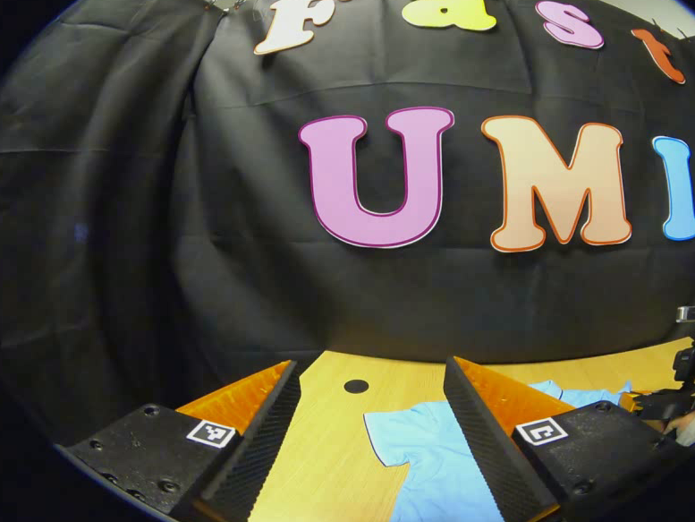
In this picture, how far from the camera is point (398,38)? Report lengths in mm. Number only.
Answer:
467
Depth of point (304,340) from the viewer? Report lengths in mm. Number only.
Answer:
715
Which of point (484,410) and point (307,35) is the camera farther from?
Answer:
point (307,35)
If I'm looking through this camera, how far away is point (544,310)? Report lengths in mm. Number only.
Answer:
493
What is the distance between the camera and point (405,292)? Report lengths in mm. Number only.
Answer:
580
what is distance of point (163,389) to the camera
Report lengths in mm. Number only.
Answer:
643
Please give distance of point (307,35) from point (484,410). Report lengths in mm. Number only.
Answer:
883
